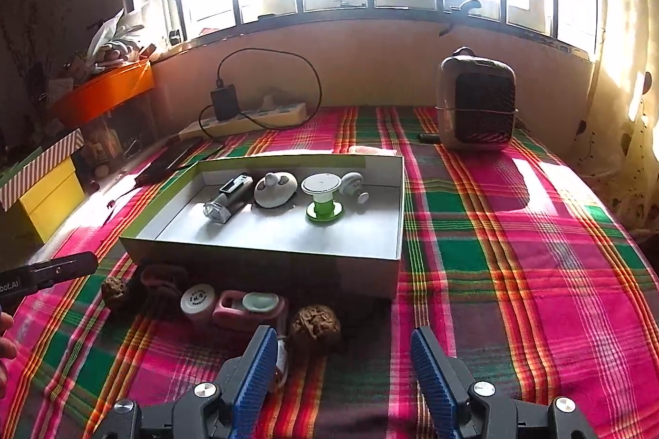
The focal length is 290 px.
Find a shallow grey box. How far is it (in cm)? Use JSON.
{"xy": [267, 252], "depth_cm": 18.0}
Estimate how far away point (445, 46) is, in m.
0.45
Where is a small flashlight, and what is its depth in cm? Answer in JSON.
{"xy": [227, 200], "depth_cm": 26.5}
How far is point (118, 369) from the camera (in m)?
0.16
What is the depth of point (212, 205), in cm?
25.7
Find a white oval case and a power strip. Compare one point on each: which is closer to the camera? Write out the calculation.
White oval case: pixel (275, 190), depth ≈ 27.3 cm
Power strip: pixel (267, 118), depth ≈ 47.0 cm
Compare the depths: 27.3 < 47.0
Closer: white oval case
